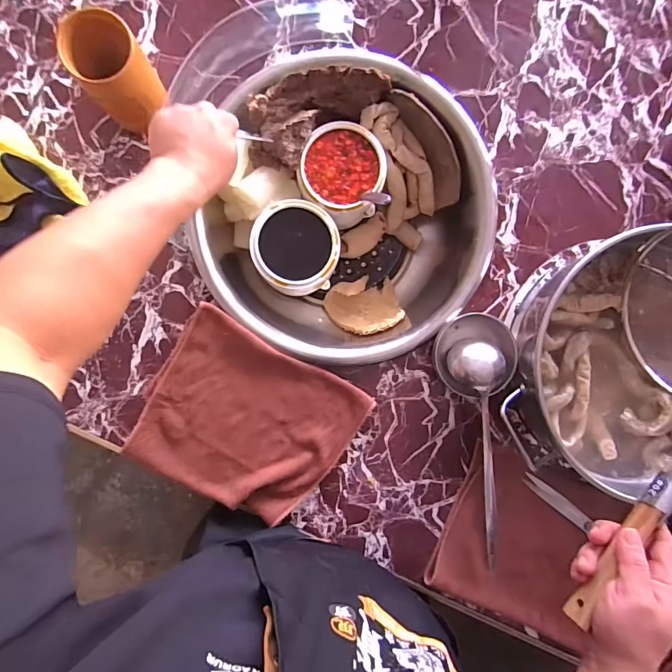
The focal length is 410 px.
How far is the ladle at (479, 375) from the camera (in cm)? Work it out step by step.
Opposite edges: (434, 345), (493, 563)
Real size ≈ 32.3 cm
Apparent size = √((493 - 434)² + (563 - 345)²) = 226 px
Distance from the camera = focal length · real size / apparent size = 410 · 32.3 / 226 = 58.6 cm
